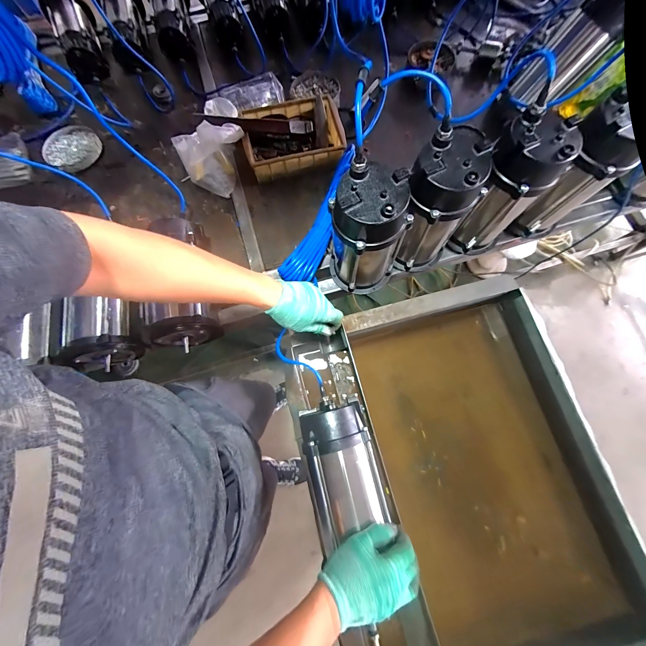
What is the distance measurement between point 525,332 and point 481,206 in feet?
1.049

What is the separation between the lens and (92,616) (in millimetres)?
182

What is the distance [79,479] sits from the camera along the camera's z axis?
18.5 centimetres

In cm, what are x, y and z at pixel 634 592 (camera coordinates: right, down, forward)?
(61.1, 52.8, 53.4)

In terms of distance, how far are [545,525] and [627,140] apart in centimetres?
81.6

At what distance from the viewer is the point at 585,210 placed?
65.9 centimetres

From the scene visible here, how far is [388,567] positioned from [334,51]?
1.169 meters

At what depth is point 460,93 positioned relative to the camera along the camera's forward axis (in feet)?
2.606

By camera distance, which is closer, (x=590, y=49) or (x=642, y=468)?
(x=590, y=49)

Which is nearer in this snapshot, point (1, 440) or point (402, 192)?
point (1, 440)

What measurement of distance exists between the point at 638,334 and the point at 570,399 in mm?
1196

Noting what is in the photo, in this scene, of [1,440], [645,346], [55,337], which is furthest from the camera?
[645,346]

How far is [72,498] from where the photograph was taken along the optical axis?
0.587ft

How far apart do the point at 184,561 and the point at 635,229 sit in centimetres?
203.7

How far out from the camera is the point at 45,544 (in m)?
0.161

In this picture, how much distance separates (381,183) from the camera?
0.408m

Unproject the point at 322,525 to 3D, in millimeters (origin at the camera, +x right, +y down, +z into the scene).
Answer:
(-1, 320, 432)

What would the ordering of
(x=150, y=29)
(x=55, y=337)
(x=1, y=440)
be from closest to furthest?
(x=1, y=440), (x=55, y=337), (x=150, y=29)

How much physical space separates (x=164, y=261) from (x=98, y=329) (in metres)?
0.294

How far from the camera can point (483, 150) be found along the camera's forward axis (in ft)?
1.364

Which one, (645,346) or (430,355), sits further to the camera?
(645,346)

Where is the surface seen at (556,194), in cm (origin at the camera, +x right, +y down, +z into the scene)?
(49.6, -27.2, 57.8)

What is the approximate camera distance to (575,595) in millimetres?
572
